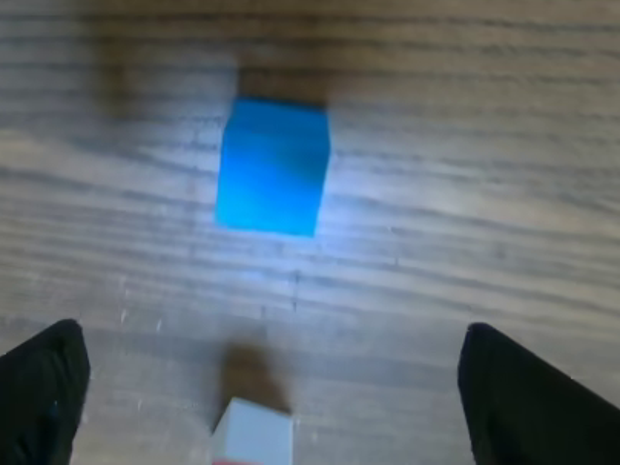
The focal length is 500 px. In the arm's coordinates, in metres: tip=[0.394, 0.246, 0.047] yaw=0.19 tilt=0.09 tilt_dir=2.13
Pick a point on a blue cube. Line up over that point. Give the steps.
Blue cube: pixel (275, 164)
Spot straight below the gripper: (285, 209)
Error right in the picture ≈ -0.002 m
Error up in the picture ≈ 0.025 m
Picture right, in the arm's axes = (cos(yaw), sin(yaw)) = (cos(0.19), sin(0.19)) = (0.982, 0.189)
Picture up, in the arm's axes = (-sin(yaw), cos(yaw)) = (-0.189, 0.982)
Move = error right × picture right + error up × picture up = -0.002 × (0.982, 0.189) + 0.025 × (-0.189, 0.982) = (-0.007, 0.024) m
New position = tip + move = (0.394, 0.246) + (-0.007, 0.024) = (0.387, 0.270) m
Distance to move = √((-0.007)² + 0.024²) = 0.025 m
Lined up to begin with (within 0.02 m)? 0.025 ≥ 0.02, so no
